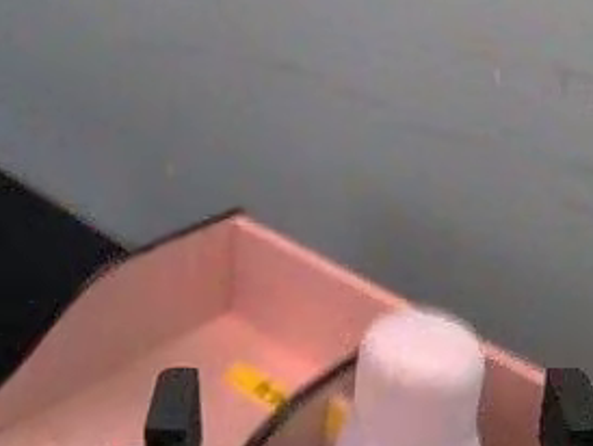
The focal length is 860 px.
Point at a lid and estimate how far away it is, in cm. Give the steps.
Pixel: (420, 362)
Edges: (358, 381), (481, 381)
Size in pixels = 481 - 358 = 123 px
True size ≈ 3.4 cm
Depth = focal length · true size / size in pixels = 860 · 3.4 / 123 = 23.8 cm
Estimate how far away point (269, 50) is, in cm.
49.8
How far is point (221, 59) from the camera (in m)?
0.527
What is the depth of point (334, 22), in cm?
46.1
